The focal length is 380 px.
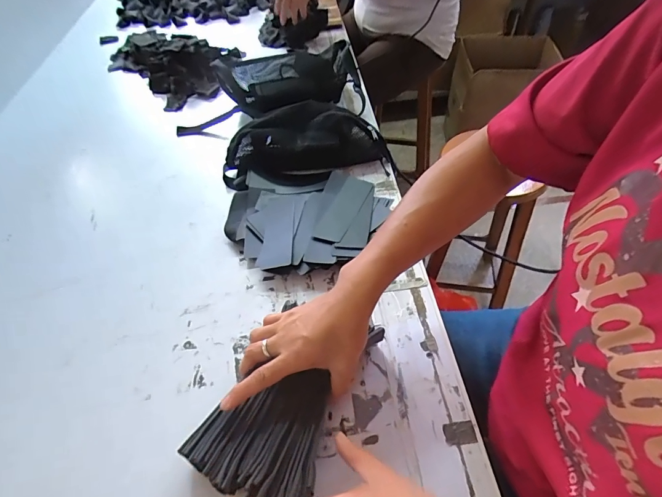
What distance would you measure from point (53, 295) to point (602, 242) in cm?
66.3

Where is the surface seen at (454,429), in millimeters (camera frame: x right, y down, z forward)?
(129, 189, 399)

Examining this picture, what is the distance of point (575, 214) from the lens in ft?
1.033

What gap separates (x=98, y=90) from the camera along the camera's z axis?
3.196 feet

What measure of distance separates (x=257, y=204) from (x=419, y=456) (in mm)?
426

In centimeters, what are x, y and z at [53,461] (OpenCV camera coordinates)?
(-29.3, 22.4, 40.2)

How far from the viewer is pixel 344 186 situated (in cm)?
64.7

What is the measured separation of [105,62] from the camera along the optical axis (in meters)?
1.032

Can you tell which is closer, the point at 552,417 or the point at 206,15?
the point at 552,417

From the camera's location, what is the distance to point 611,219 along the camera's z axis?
0.868 feet

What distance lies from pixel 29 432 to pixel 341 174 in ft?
1.795

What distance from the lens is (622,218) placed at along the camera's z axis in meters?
0.251

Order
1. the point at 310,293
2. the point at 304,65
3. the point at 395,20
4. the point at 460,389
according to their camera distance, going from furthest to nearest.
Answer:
the point at 395,20, the point at 304,65, the point at 310,293, the point at 460,389

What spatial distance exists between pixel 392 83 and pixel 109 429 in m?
1.023

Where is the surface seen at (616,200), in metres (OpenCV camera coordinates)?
(0.202, -0.034, 0.269)

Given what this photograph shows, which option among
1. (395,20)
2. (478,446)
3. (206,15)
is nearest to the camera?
(478,446)

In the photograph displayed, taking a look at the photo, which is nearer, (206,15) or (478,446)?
(478,446)

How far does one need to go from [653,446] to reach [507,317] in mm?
345

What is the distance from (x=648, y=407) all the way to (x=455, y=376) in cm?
23.9

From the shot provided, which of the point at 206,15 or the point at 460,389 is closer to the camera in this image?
the point at 460,389

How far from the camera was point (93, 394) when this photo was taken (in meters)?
0.442

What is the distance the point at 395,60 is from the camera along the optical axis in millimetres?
995

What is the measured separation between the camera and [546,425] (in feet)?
1.075
